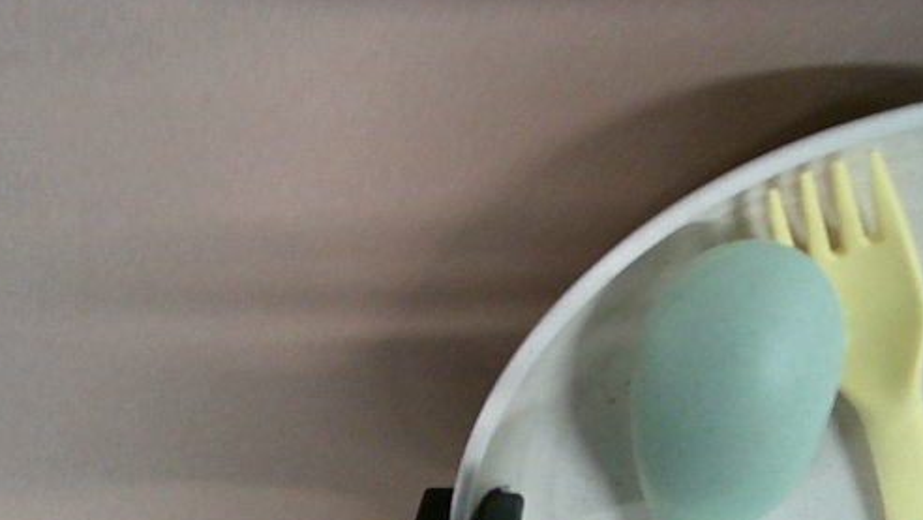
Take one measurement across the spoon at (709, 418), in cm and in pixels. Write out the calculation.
Physical span ≈ 3.5 cm
Edge pixels: (630, 402), (819, 442)
Span in the image = √((819 − 630)² + (442 − 402)²) = 193 px
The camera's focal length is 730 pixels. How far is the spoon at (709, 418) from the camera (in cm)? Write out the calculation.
Distance = focal length × physical span ÷ span in the image = 730 × 3.5 ÷ 193 = 13.2 cm
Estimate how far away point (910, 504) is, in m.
0.16
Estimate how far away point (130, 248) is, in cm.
14.5
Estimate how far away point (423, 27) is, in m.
0.12
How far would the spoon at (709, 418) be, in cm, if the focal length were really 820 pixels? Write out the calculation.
Distance = focal length × physical span ÷ span in the image = 820 × 3.5 ÷ 193 = 14.9 cm
